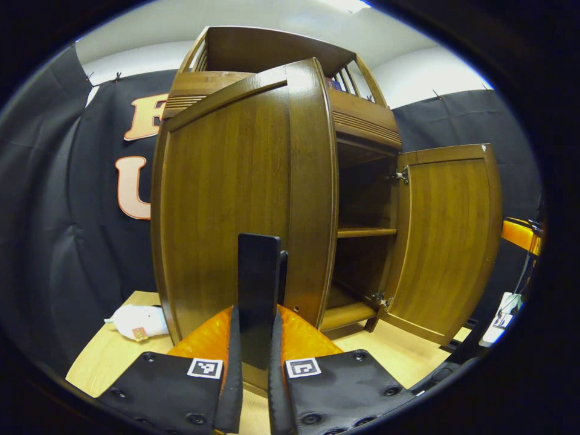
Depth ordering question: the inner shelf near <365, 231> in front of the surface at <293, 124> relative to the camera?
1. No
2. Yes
1. No
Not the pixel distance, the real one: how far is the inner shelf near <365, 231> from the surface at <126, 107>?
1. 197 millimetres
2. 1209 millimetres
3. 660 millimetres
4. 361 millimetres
2. 1209 millimetres
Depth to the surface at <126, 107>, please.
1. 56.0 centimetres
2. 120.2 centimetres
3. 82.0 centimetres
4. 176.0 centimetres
1. 56.0 centimetres
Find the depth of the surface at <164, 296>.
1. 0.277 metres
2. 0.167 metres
1. 0.277 metres
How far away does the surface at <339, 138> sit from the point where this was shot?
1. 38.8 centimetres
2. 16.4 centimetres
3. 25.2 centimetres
1. 38.8 centimetres
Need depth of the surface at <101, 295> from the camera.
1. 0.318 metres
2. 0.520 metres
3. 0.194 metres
2. 0.520 metres
